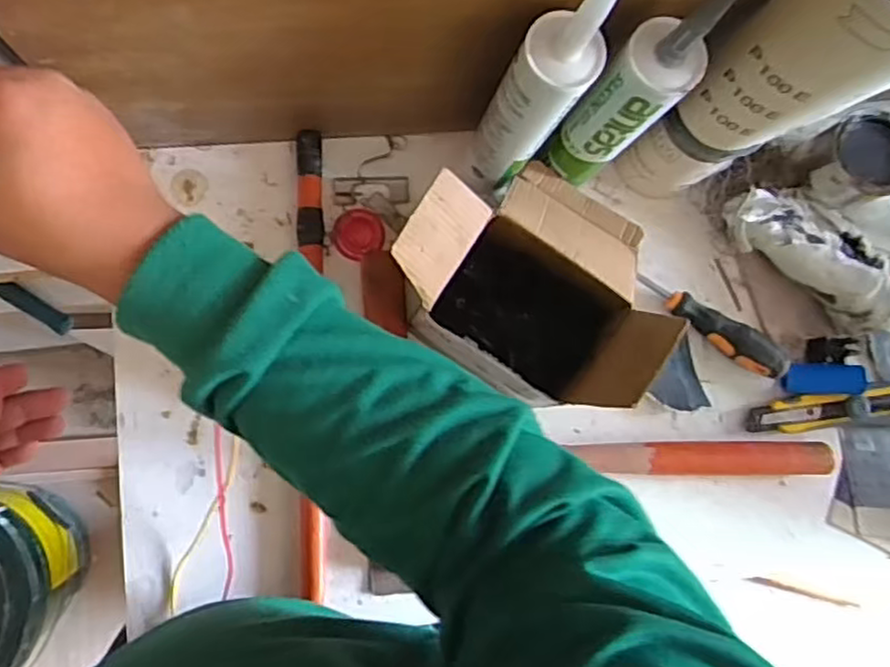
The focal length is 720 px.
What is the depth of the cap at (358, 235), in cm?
60.4
